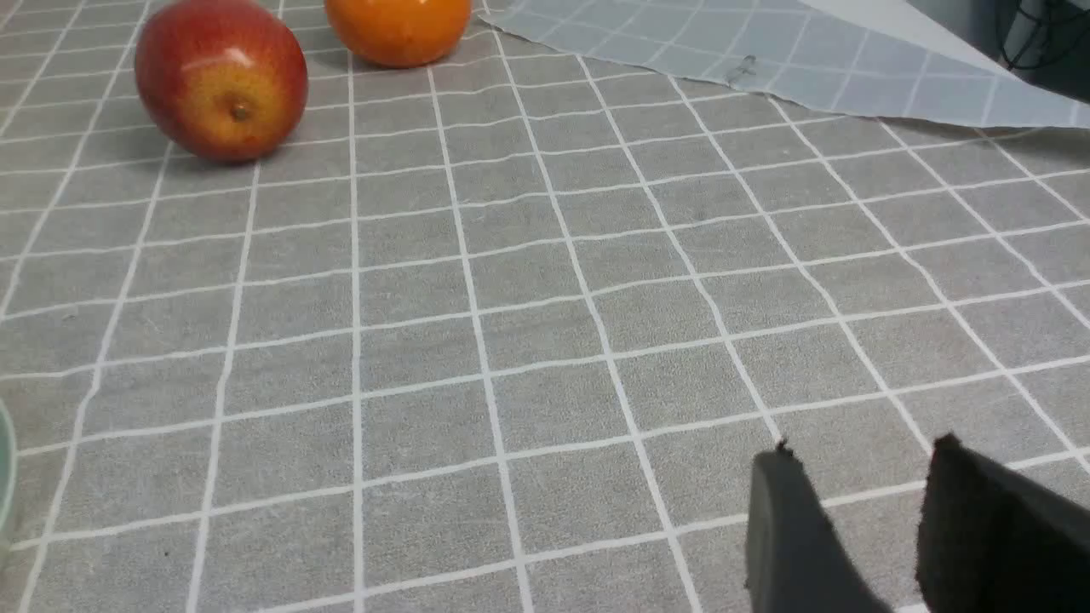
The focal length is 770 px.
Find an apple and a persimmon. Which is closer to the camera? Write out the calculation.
Apple: pixel (217, 60), depth ≈ 35.7 cm
Persimmon: pixel (398, 32), depth ≈ 45.4 cm
Compare the depths: 35.7 < 45.4
Closer to the camera: apple
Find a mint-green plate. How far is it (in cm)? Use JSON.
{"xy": [9, 448], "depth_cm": 25.5}
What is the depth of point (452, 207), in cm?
37.5
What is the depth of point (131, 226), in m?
0.366
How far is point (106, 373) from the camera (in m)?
0.296
